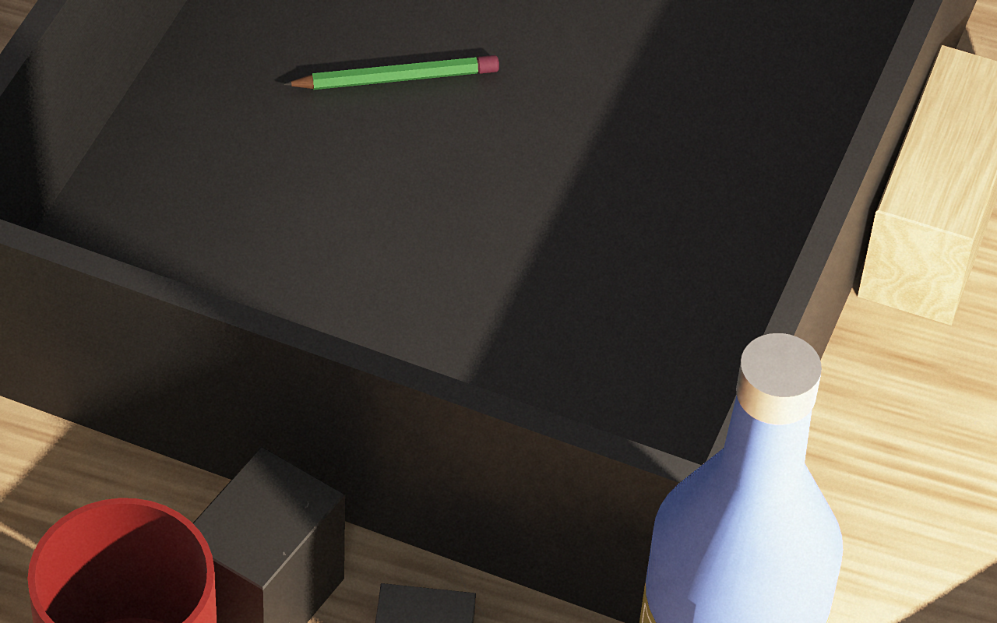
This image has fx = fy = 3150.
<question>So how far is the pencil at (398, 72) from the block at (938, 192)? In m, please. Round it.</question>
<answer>0.3 metres</answer>
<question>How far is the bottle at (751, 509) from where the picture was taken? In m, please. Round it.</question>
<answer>1.2 metres</answer>
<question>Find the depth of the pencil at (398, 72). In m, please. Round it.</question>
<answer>1.6 metres</answer>
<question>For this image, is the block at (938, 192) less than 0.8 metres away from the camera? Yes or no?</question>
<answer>No</answer>
